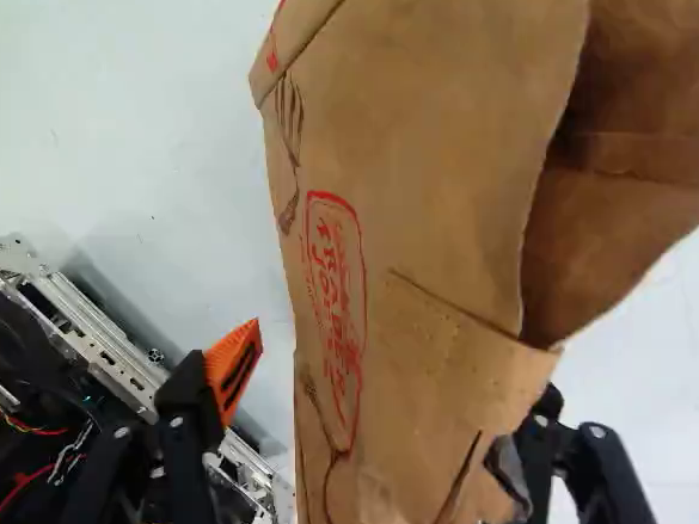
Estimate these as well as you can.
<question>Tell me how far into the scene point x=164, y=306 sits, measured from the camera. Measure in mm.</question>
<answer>About 421 mm.</answer>
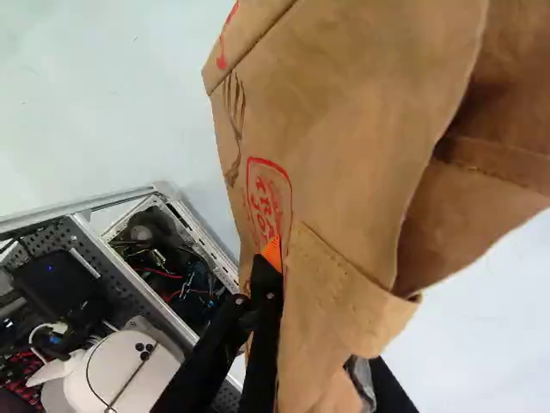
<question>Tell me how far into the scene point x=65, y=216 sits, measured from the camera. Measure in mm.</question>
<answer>About 279 mm.</answer>
